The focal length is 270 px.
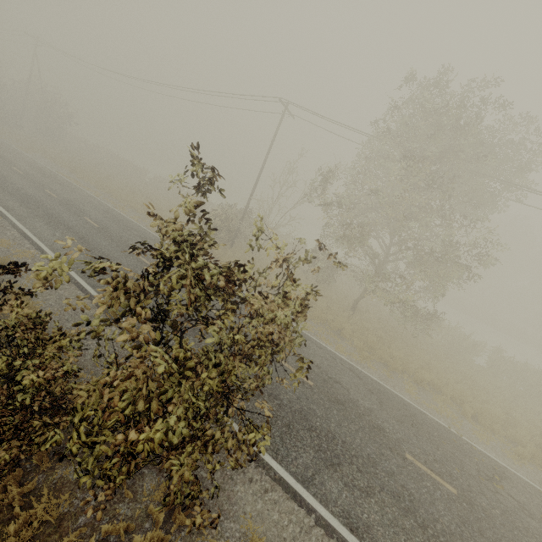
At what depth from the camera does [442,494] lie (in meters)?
7.69

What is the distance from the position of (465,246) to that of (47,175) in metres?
30.0

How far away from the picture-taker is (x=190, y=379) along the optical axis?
15.4ft

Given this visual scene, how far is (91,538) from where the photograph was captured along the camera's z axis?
14.9 ft

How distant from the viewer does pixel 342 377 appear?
11.3 metres

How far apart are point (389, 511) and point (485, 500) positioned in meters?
3.92

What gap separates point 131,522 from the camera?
4.89 m

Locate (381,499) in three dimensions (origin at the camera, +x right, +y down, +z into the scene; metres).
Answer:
(2.81, 5.81, 6.90)

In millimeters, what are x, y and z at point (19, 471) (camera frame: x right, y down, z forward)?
(-4546, 3626, 4906)

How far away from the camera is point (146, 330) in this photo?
331 centimetres

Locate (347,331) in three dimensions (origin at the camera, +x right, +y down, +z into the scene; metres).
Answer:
(4.49, 3.55, 15.88)

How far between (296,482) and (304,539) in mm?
1021

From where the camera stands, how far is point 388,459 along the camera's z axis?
320 inches

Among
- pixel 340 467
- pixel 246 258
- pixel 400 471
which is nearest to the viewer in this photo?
pixel 340 467

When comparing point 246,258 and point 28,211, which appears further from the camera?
point 246,258

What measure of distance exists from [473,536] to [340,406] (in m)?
4.29

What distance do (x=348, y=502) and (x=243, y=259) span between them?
1590cm

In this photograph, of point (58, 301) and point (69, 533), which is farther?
point (58, 301)

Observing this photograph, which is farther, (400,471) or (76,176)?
(76,176)

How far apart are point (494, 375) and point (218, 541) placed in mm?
22337

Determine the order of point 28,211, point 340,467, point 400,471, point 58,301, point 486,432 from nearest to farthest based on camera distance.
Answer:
point 340,467 → point 400,471 → point 58,301 → point 486,432 → point 28,211

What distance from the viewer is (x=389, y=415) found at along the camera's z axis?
33.3ft
